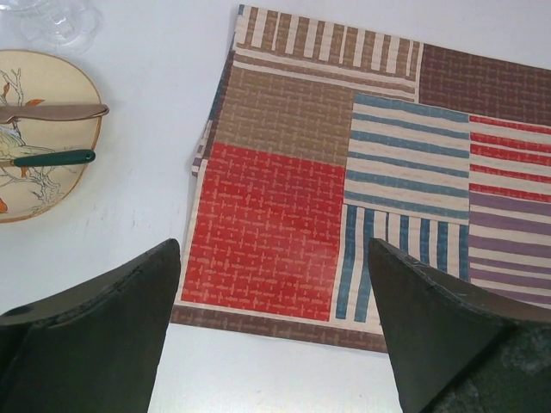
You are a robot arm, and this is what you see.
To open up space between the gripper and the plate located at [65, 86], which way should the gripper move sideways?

right

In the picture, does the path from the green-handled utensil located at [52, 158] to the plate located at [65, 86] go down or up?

up

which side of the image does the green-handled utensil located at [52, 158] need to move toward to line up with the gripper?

right

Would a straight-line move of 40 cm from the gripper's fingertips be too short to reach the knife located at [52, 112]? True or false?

false

